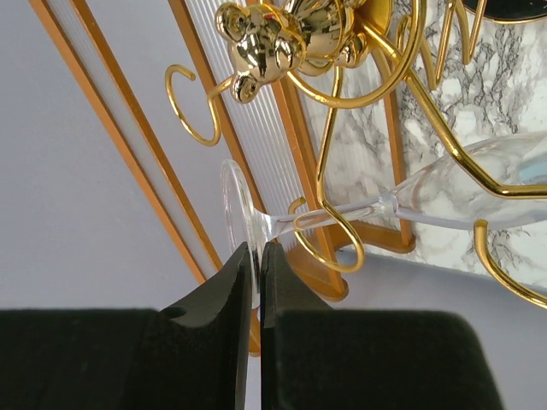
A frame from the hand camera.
1. how far behind pixel column 481, row 176, depth-wise, is pixel column 485, row 130? Roughly is fine. Spell it out.
twenty-eight centimetres
2. Has pixel column 378, row 229 got more than 130 centimetres of space between it and the camera? Reply YES or NO.
NO
3. What's the camera's distance to pixel column 363, row 77? Roughly is fine. Spell it out.
forty-five centimetres
4. Estimate how far from the lens pixel column 467, row 161 is. Roughly is fine. Spell it out.
ten centimetres
5. How far is pixel column 378, row 229 away from pixel column 485, row 130? Roughly is fine. Spell it out.
twenty-five centimetres
6. Which is farther away in this picture, pixel column 279, row 13 or pixel column 42, row 197?
pixel column 42, row 197
7. Estimate the real-world distance between pixel column 481, row 176 and pixel column 363, row 77. Roughly is fine. Spell it out.
thirty-nine centimetres
